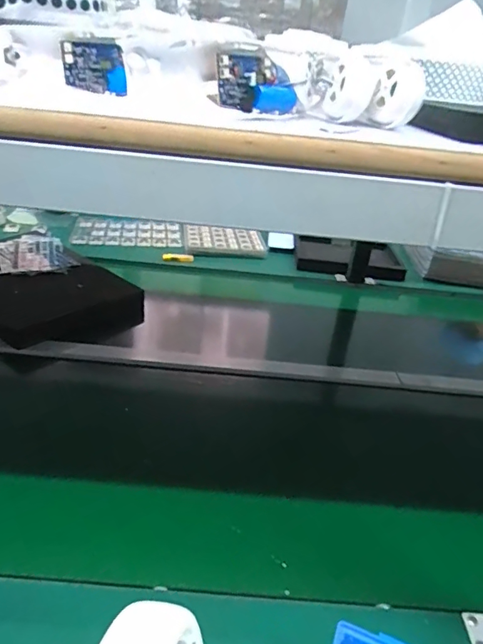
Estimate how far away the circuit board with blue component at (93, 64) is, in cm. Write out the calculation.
Edge pixels: (63, 68), (125, 68)
Physical size ~ 5.1 cm
Size in the image = 125 - 63 = 62 px
Focal length ~ 470 px
Distance from the camera = focal length * physical size / size in the image = 470 * 5.1 / 62 = 38.7 cm
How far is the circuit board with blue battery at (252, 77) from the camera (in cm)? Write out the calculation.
Edge pixels: (217, 89), (294, 89)
Physical size ~ 5.9 cm
Size in the image = 294 - 217 = 77 px
Distance from the camera = focal length * physical size / size in the image = 470 * 5.9 / 77 = 36.0 cm
